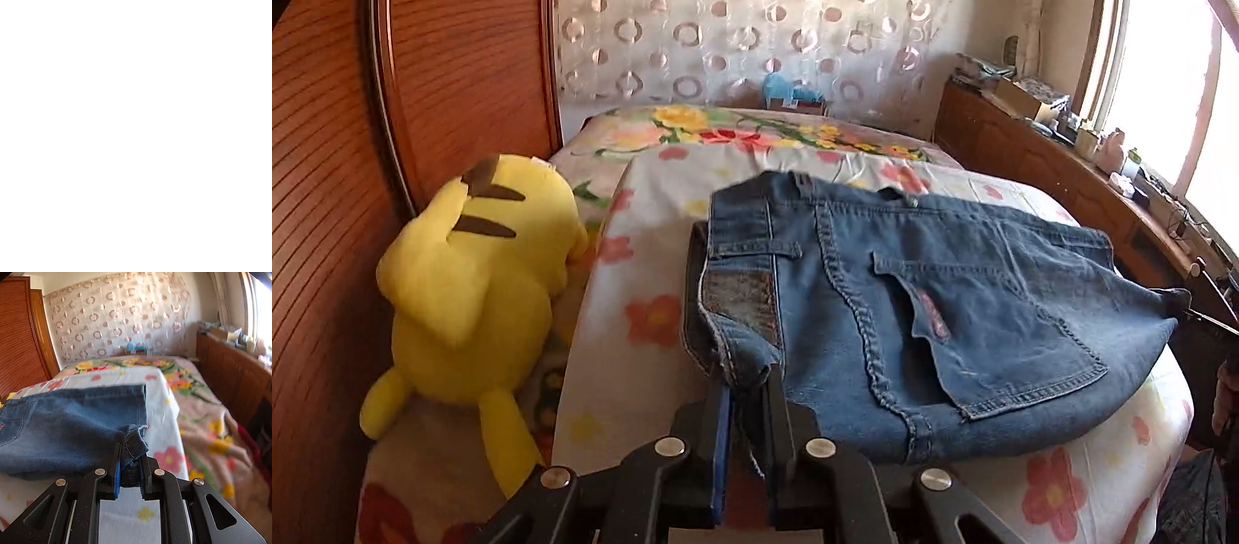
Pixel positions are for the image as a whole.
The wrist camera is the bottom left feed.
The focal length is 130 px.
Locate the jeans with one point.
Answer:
[63, 427]

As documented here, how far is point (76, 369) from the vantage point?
115.8cm

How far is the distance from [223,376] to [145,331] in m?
1.298

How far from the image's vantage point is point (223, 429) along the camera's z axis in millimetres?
471

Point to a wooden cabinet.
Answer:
[241,376]

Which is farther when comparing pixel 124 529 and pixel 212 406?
pixel 212 406

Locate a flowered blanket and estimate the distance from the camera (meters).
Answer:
(210, 418), 0.527 meters

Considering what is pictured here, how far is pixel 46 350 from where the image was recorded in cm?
166.0

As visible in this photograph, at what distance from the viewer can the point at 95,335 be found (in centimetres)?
182.9

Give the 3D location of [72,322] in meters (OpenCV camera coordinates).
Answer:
(-1.005, -1.430, 1.657)

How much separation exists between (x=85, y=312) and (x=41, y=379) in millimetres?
1318

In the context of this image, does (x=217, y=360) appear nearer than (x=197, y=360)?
Yes

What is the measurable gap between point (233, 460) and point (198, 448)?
0.150 meters

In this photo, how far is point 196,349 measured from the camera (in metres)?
1.864

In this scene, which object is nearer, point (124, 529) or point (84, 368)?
point (124, 529)

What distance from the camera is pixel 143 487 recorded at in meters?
0.067

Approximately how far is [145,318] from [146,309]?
5.96 inches

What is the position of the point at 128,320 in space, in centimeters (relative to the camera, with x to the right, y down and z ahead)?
(-8.9, -133.9, 171.2)

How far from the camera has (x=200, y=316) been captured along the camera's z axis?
5.027 feet

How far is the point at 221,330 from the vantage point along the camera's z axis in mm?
1163

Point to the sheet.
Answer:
(164, 401)
